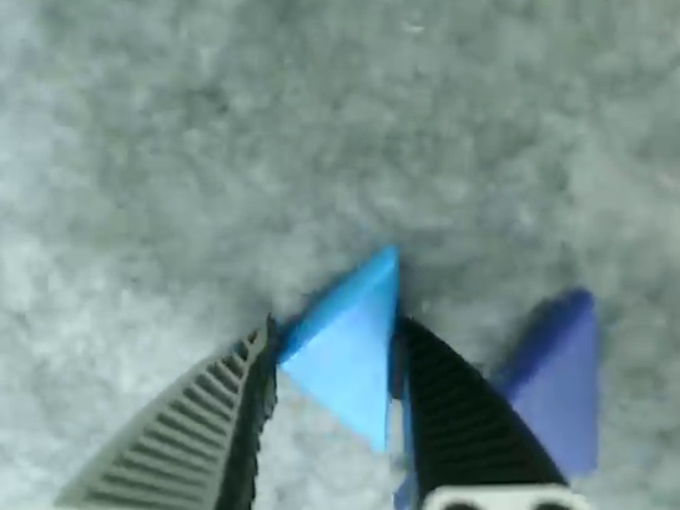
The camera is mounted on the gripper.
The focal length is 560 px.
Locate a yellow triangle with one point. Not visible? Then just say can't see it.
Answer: can't see it
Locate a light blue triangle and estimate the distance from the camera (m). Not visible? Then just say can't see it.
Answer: [349, 336], 0.111 meters
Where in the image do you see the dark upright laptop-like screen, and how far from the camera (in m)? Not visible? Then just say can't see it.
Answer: can't see it
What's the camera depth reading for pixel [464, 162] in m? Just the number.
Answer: 0.104
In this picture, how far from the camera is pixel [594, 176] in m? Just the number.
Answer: 0.105
